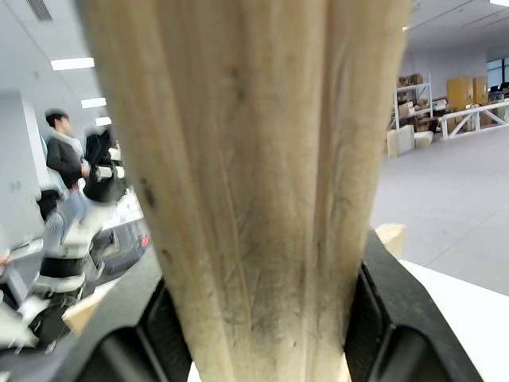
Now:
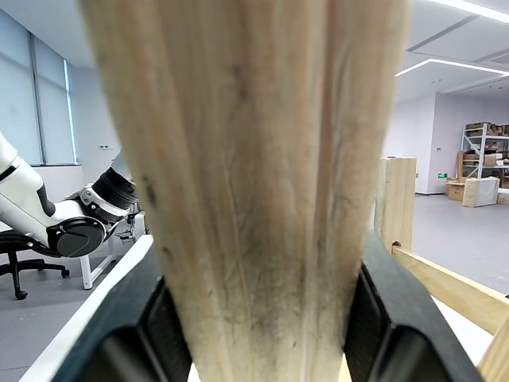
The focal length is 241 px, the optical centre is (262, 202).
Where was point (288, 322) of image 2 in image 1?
moved
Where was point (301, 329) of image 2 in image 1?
moved
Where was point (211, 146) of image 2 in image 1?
moved
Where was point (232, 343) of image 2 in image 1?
moved
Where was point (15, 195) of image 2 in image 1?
out of view
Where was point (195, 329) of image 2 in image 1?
moved
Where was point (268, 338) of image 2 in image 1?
moved
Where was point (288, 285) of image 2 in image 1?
moved
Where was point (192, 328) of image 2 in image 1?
moved
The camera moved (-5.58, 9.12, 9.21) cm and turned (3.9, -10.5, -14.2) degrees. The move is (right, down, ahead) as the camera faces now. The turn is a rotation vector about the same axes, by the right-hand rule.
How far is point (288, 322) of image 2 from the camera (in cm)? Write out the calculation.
Same point in image 1: it moved, so can't triangulate
Depth by eye: about 6.5 cm
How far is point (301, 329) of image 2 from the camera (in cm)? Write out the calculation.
Same point in image 1: it moved, so can't triangulate
Depth by eye: about 6.7 cm
